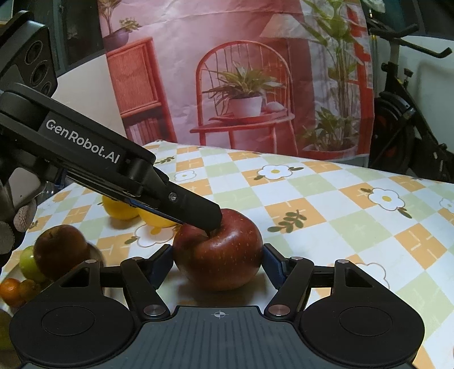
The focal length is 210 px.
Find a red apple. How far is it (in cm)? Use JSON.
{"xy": [223, 260], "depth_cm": 12.0}
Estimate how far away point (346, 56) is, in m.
0.69
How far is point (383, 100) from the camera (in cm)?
78.4
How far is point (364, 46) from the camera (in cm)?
65.1
